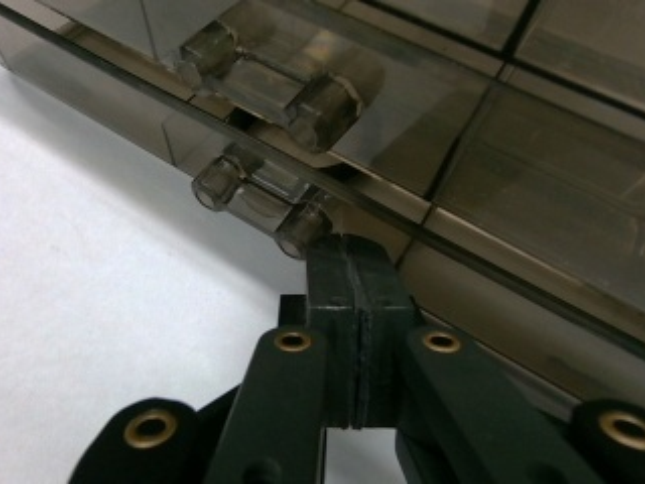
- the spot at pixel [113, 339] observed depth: 11 cm
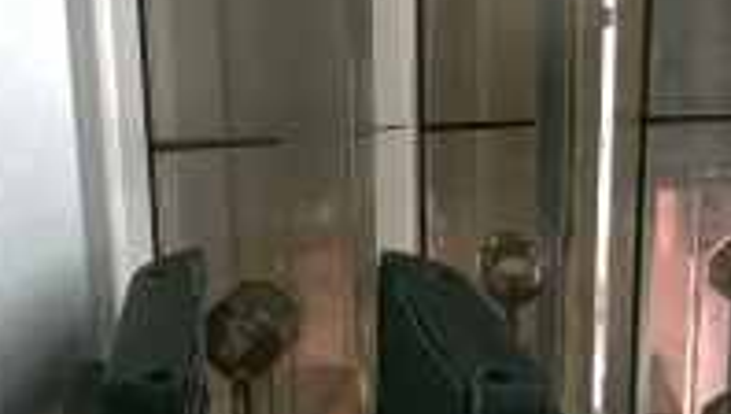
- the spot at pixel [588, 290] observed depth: 14 cm
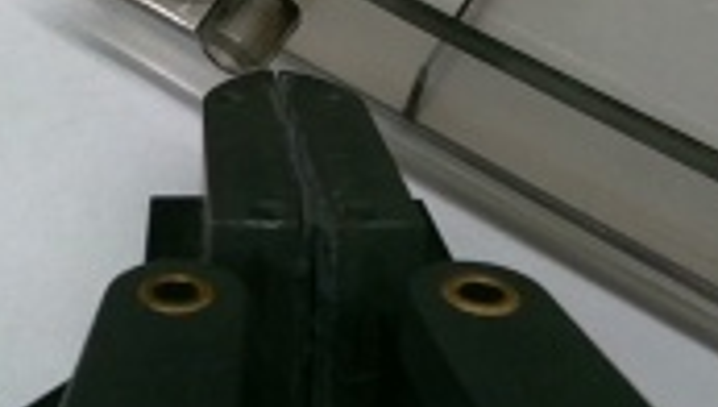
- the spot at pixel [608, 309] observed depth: 13 cm
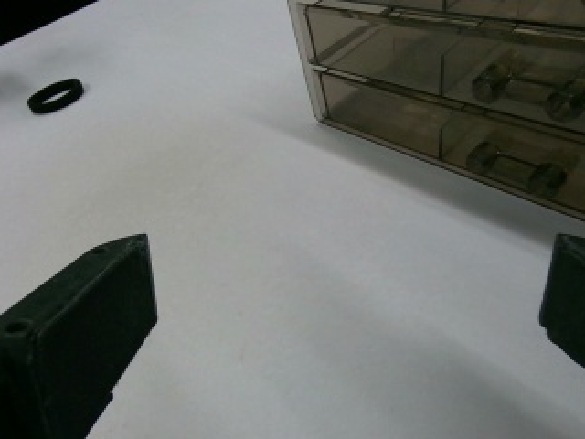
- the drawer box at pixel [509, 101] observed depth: 13 cm
